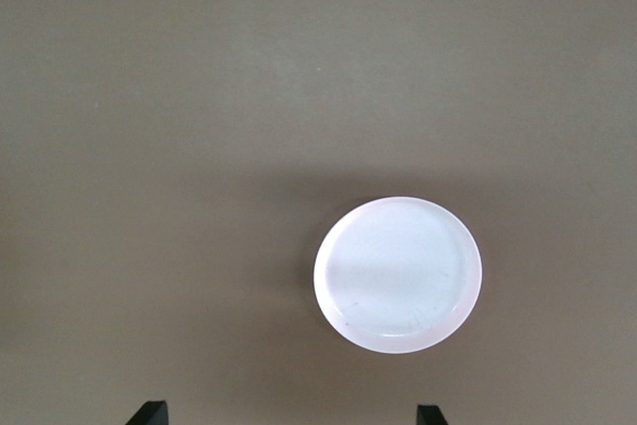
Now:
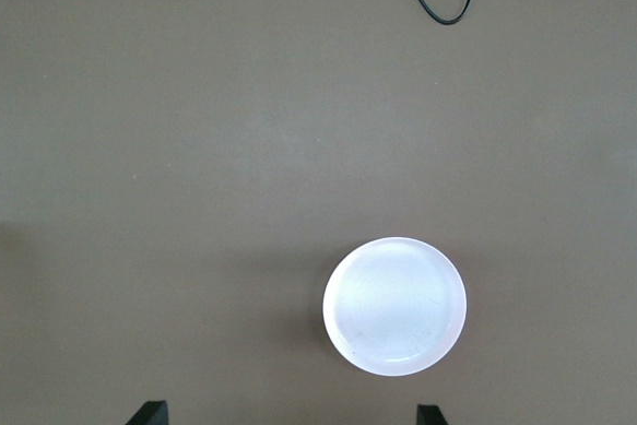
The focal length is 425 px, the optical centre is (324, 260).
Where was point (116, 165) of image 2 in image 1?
[73, 90]
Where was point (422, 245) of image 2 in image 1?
[435, 207]
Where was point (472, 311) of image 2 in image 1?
[487, 287]
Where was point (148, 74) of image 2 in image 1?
out of view
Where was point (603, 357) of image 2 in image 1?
[634, 348]
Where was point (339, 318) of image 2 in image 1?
[332, 285]
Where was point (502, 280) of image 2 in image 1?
[527, 253]
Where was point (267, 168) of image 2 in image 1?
[254, 102]
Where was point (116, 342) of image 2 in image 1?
[83, 296]
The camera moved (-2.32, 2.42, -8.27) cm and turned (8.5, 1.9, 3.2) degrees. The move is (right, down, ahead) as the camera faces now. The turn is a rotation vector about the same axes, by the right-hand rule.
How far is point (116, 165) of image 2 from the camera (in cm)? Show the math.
Same point in image 1: (73, 90)
Lens distortion: small
Without the rotation = (73, 90) rotated by (-8.5, -1.9, -3.2) degrees = (58, 171)
Disparity in x = 58 - 116 = -58 px
Pixels from centre = 58 - 324 = -266 px
Depth = (focal length * move right - pixels from centre * move ahead) / disparity = (425 * (-2.32) - (-266) * (-8.27)) / (-58) = (-986 - 2199.82) / (-58) = -3185.82 / (-58) = 54.9 cm
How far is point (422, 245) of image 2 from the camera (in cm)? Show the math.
Same point in image 1: (435, 207)
Lens distortion: small
Without the rotation = (435, 207) rotated by (-8.5, -1.9, -3.2) degrees = (418, 265)
Disparity in y = 265 - 245 = 20 px
Pixels from centre = 265 - 260 = 5 px
Depth = (focal length * move down - pixels from centre * move ahead) / disparity = (425 * 2.42 - 5 * (-8.27)) / 20 = (1028.5 - (-41.35)) / 20 = 1069.85 / 20 = 53.5 cm
